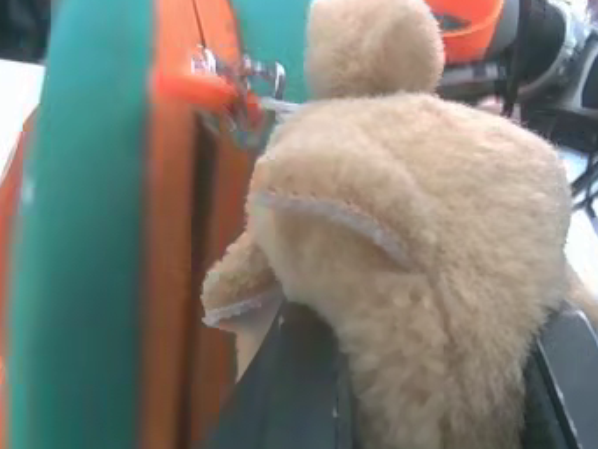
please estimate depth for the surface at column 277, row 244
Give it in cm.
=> 8.0
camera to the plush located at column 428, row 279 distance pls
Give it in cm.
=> 7.1
